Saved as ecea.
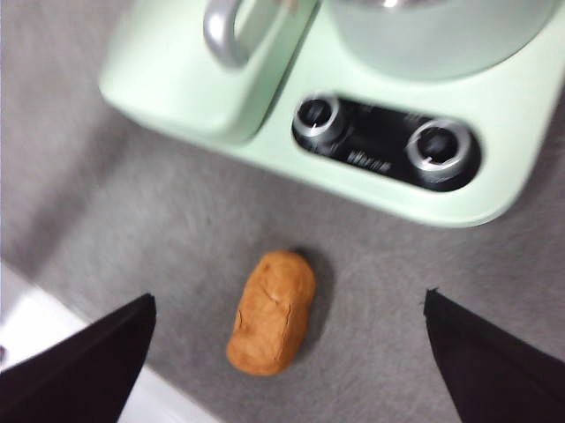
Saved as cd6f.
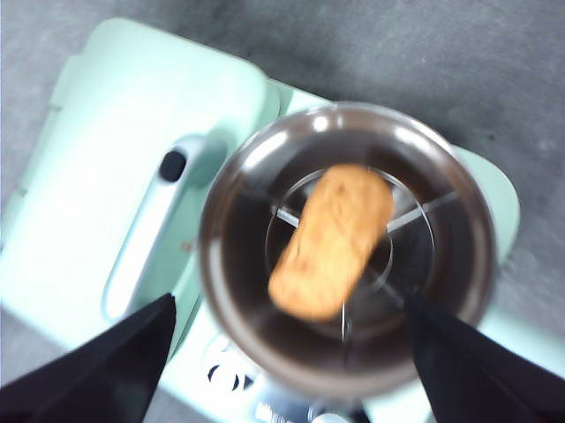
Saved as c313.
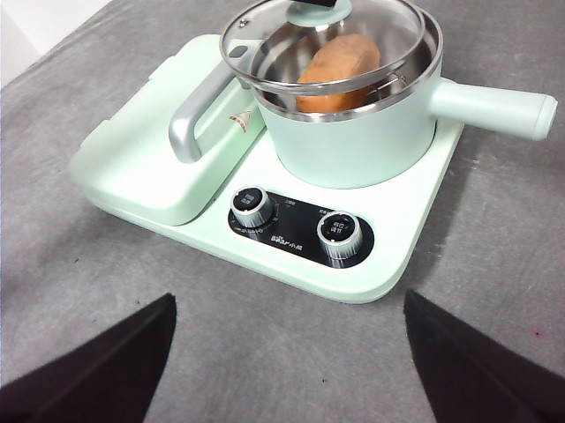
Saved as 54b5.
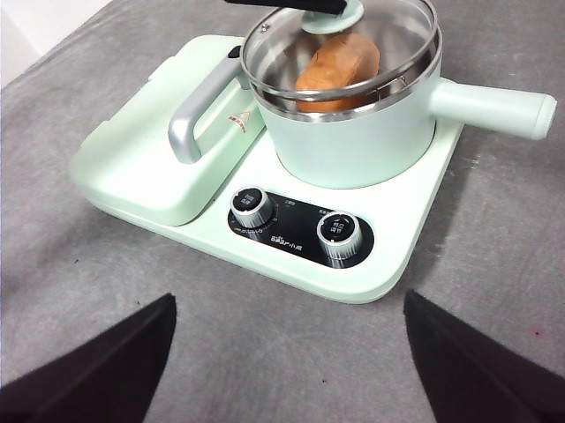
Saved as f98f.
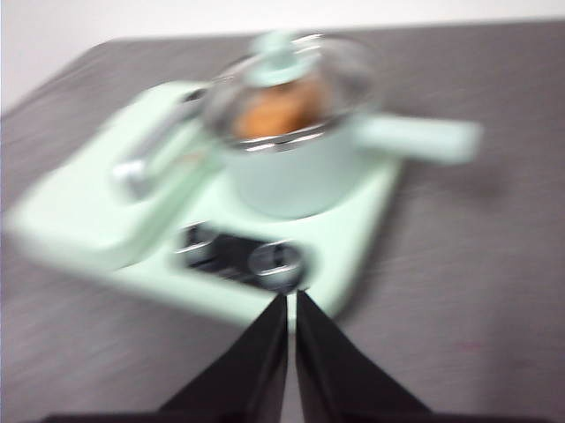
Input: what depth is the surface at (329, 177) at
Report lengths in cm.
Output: 33.7
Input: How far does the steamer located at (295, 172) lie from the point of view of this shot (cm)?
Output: 32.2
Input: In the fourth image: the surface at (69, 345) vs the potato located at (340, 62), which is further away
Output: surface at (69, 345)
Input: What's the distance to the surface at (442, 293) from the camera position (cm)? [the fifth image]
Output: 34.0
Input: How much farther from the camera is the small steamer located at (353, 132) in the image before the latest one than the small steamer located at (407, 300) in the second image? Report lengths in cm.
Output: 17.8
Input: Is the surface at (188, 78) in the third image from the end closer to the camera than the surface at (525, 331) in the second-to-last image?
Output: No
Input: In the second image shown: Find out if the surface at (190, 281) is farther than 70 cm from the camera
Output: No
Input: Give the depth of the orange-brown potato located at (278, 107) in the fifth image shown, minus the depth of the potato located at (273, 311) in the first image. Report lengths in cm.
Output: 5.8
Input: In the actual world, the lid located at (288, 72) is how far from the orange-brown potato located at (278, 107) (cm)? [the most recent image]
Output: 3.1
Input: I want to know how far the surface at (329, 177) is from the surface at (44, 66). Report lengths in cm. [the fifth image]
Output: 115.9
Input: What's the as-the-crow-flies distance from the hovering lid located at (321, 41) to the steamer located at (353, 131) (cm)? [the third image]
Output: 9.8
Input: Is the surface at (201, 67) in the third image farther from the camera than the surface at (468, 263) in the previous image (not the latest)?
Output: Yes
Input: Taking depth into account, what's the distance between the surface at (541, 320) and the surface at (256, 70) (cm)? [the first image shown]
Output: 26.1
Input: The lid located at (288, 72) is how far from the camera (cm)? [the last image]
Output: 32.4
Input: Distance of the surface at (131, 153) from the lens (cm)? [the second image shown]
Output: 30.0
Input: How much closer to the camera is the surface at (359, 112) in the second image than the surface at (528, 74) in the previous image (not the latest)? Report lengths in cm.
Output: 25.6
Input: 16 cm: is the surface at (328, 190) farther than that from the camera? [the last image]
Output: Yes
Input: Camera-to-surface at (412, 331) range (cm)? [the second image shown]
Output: 11.3
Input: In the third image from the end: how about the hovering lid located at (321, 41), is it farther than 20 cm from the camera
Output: Yes
